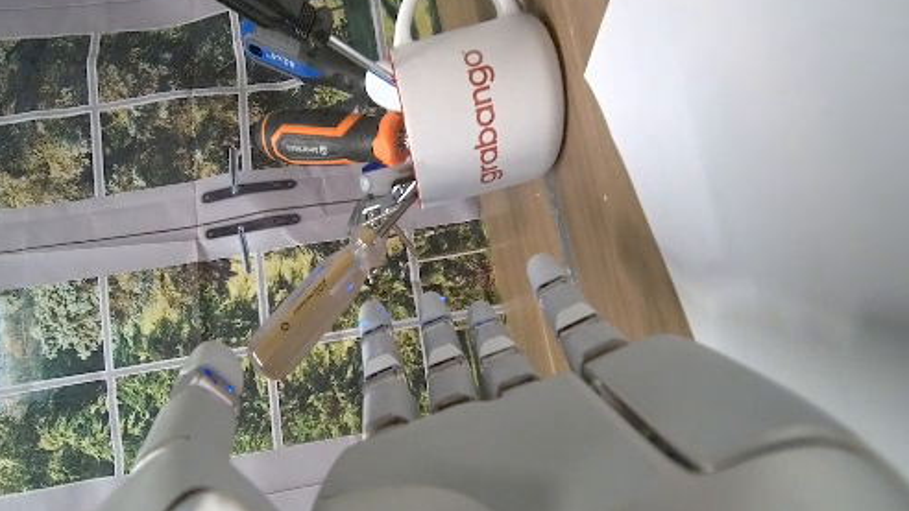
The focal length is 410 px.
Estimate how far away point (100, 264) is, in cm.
52.8
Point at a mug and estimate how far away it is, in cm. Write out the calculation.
Pixel: (479, 95)
Endpoints: (399, 90), (559, 60)
Size in pixels = √((559 - 399)² + (90 - 60)²) = 163 px
Physical size ≈ 8.8 cm
Distance = focal length · physical size / size in pixels = 410 · 8.8 / 163 = 22.1 cm
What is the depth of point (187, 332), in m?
0.521
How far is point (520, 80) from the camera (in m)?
0.220
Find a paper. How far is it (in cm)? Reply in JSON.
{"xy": [812, 161], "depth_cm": 10.0}
